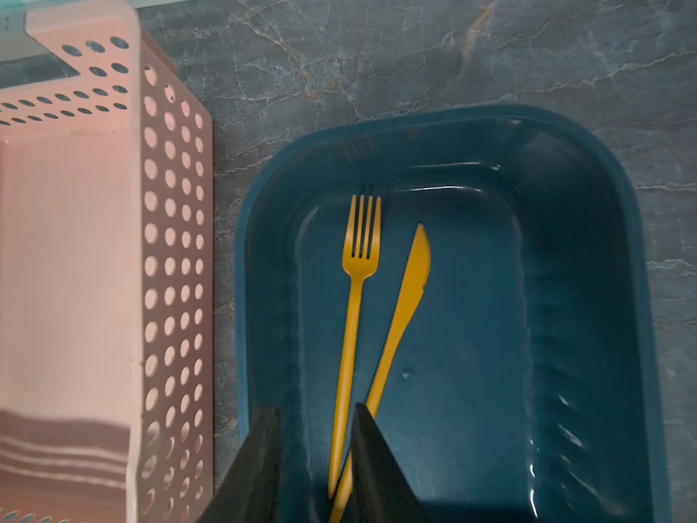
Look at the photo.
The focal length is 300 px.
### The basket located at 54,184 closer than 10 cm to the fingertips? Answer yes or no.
no

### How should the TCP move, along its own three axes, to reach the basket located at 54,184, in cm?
21 cm left, 3 cm up, 18 cm forward

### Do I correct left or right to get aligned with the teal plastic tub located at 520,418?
right

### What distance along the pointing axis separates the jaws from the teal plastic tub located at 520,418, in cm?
~5 cm

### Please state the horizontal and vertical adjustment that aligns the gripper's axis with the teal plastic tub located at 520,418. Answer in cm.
12 cm right, 7 cm down

